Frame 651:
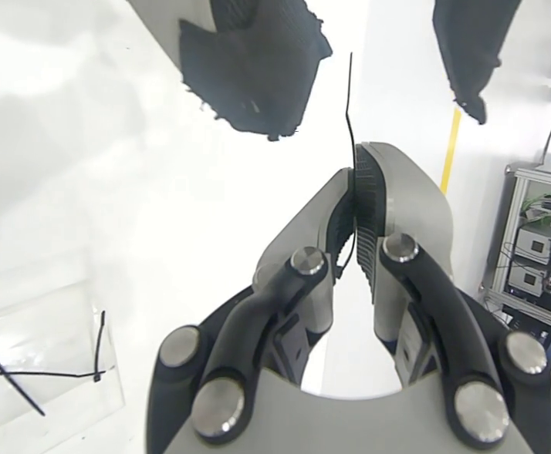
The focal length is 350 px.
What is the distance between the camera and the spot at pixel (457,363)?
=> 0.063 metres
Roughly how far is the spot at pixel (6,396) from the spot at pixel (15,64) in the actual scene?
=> 0.238 metres
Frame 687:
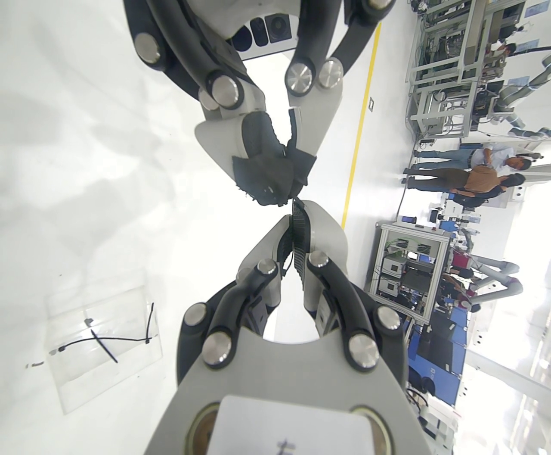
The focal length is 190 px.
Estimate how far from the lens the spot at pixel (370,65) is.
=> 2.063 metres
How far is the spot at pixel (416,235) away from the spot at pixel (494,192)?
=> 1.549 metres
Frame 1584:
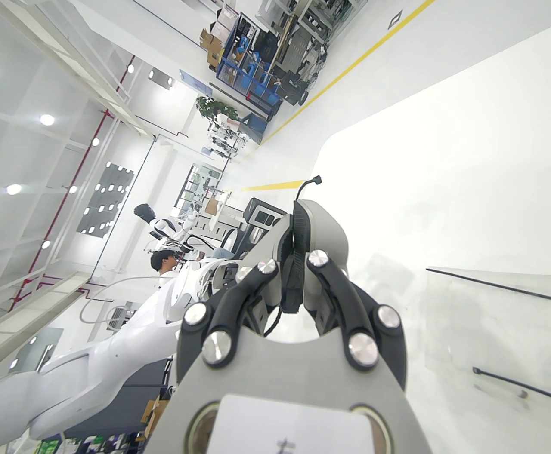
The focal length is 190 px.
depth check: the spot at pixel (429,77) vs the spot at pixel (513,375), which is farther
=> the spot at pixel (429,77)
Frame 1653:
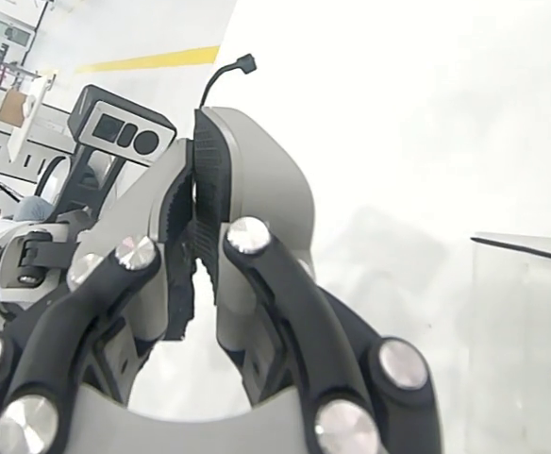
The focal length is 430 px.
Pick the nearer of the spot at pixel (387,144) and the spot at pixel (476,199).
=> the spot at pixel (476,199)
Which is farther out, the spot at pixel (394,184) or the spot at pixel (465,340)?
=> the spot at pixel (394,184)
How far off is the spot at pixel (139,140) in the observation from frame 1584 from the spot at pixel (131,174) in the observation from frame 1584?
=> 0.970 metres
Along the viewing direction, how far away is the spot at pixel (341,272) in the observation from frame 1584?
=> 0.086 metres
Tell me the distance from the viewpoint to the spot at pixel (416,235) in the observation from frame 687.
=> 2.820 metres
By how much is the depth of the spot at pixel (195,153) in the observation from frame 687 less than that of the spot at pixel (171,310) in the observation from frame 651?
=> 0.089 metres
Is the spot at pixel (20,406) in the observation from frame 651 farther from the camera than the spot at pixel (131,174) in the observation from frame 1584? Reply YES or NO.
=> NO
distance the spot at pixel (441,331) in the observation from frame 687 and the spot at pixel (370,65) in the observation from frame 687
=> 3.530 metres
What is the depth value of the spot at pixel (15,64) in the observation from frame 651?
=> 0.247 metres
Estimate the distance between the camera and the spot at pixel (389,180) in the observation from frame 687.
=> 3.239 metres
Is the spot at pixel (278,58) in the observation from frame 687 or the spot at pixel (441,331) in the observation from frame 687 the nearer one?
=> the spot at pixel (278,58) in the observation from frame 687
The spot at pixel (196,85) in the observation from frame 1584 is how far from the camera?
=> 4.422 metres
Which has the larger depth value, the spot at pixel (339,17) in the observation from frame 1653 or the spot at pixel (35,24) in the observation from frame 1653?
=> the spot at pixel (35,24) in the observation from frame 1653
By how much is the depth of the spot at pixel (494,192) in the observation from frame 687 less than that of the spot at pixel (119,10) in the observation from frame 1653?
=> 0.581 metres
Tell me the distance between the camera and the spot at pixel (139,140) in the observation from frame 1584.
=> 5.346 metres
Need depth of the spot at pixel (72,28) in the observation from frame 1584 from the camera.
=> 3.268 metres
